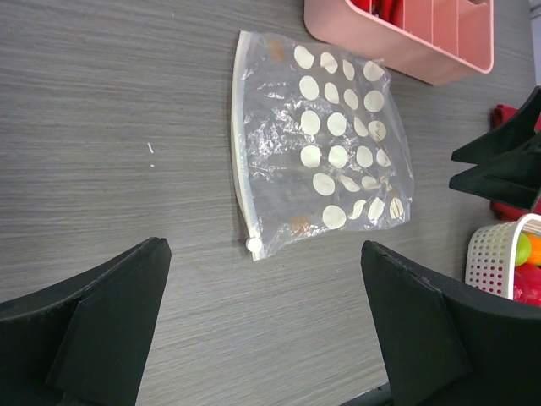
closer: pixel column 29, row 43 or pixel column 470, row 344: pixel column 470, row 344
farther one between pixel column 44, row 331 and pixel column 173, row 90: pixel column 173, row 90
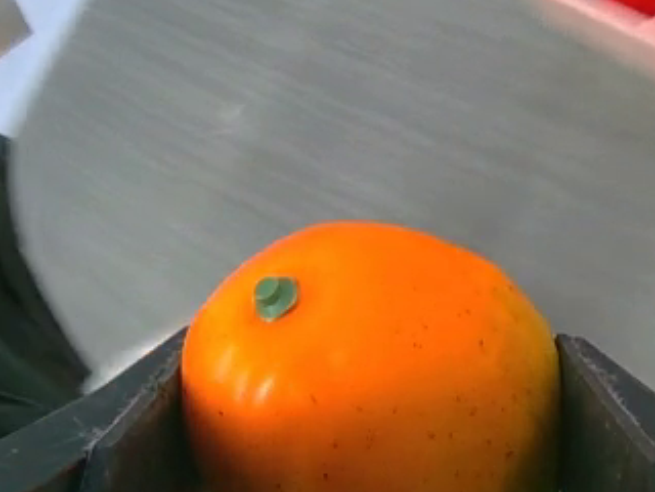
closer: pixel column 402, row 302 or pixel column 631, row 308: pixel column 402, row 302
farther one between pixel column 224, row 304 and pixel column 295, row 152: pixel column 295, row 152
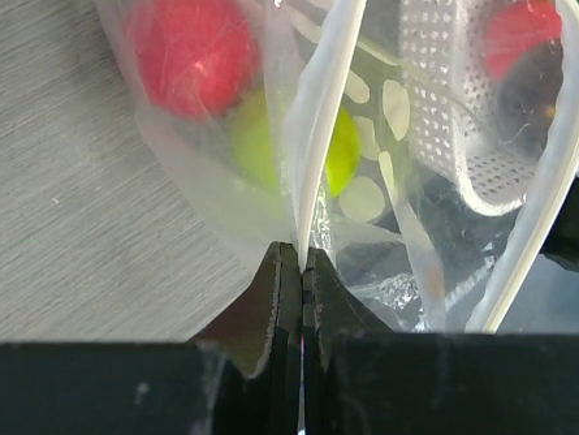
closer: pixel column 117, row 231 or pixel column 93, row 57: pixel column 93, row 57
